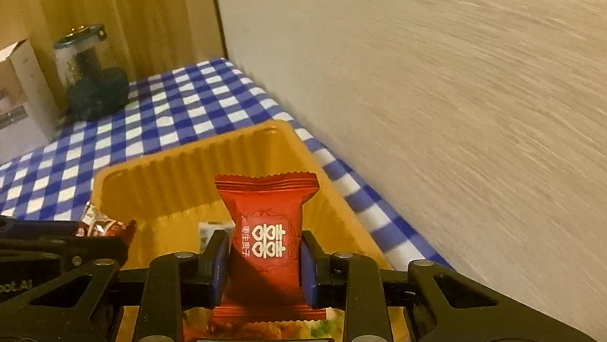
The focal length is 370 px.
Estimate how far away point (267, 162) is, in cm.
39.0
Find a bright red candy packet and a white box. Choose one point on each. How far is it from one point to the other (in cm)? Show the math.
Bright red candy packet: at (261, 284), depth ≈ 12.4 cm
White box: at (5, 95), depth ≈ 51.5 cm
Gap in the image plane ≈ 46.2 cm
Depth gap = 51.5 − 12.4 = 39.1 cm
Distance = √(gap in the image plane² + depth gap²) = √(46.2² + 39.1²) = 60.5 cm
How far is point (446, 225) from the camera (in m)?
0.27
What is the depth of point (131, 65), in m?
0.72
